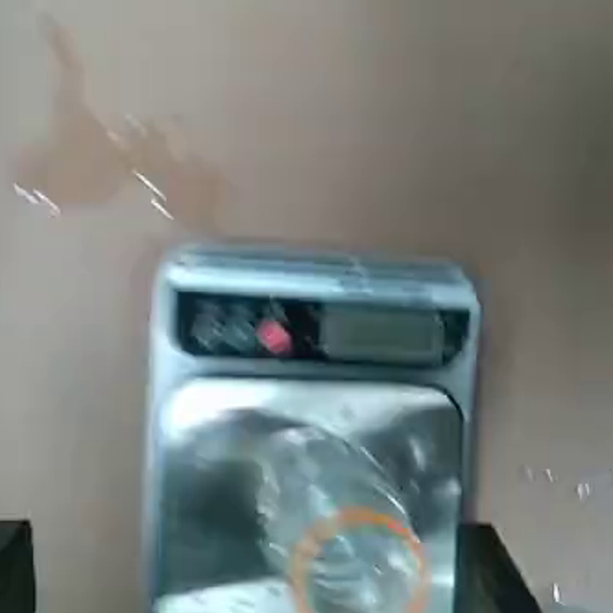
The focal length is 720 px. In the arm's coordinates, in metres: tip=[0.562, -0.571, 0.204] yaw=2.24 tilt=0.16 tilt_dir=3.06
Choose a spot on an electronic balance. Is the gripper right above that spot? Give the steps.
Electronic balance: at (322, 333)
Spot straight below the gripper: (234, 407)
Error right in the image ≈ 0.042 m
Error up in the image ≈ 0.035 m
Image right, in the arm's axes = (cos(yaw), sin(yaw)) = (cos(2.24), sin(2.24)) = (-0.620, 0.784)
Image up, in the arm's axes = (-sin(yaw), cos(yaw)) = (-0.784, -0.620)
Move = error right * image right + error up * image up = 0.042 * (-0.620, 0.784) + 0.035 * (-0.784, -0.620) = (-0.053, 0.011) m
Goal = tip + move = (0.562, -0.571) + (-0.053, 0.011) = (0.509, -0.560) m
Distance to move = sqrt((-0.053)^2 + 0.011^2) = 0.054 m
Lined up (within 0.02 m)? 0.054 >= 0.02, so no
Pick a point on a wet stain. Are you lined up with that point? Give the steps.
Wet stain: at (91, 154)
Spot straight below the gripper: (234, 407)
Error right in the image ≈ -0.068 m
Error up in the image ≈ 0.122 m
Image right, in the arm's axes = (cos(yaw), sin(yaw)) = (cos(2.24), sin(2.24)) = (-0.620, 0.784)
Image up, in the arm's axes = (-sin(yaw), cos(yaw)) = (-0.784, -0.620)
Move = error right * image right + error up * image up = -0.068 * (-0.620, 0.784) + 0.122 * (-0.784, -0.620) = (-0.053, -0.129) m
Goal = tip + move = (0.562, -0.571) + (-0.053, -0.129) = (0.509, -0.700) m
Distance to move = sqrt((-0.053)^2 + (-0.129)^2) = 0.139 m
Lined up (within 0.02 m)? 0.139 >= 0.02, so no
